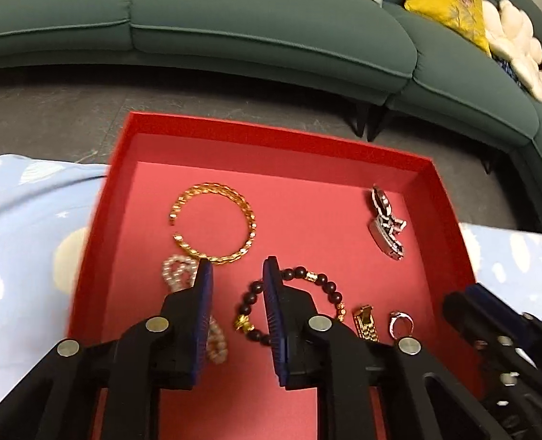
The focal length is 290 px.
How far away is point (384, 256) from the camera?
8.54 inches

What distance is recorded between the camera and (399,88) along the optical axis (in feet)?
2.189

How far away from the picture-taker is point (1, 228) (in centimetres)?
14.3

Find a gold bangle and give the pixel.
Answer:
(213, 222)

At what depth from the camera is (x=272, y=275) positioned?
0.110 metres

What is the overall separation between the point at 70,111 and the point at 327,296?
0.877 metres

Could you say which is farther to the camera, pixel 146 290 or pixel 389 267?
pixel 389 267

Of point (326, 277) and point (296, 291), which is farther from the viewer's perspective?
point (326, 277)

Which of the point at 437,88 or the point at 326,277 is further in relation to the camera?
the point at 437,88

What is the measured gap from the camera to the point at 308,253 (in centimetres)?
20.2

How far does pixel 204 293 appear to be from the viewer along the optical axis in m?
0.101

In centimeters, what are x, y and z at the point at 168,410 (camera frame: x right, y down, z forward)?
(-5.2, 10.5, 12.9)

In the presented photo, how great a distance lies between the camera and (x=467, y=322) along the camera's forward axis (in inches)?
4.81

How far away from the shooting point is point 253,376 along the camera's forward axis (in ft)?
0.498

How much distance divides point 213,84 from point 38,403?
37.89 inches

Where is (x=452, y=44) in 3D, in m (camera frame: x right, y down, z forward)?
(0.583, -0.518, 0.664)

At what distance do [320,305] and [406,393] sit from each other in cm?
12.7

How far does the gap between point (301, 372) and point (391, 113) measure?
35.48 inches
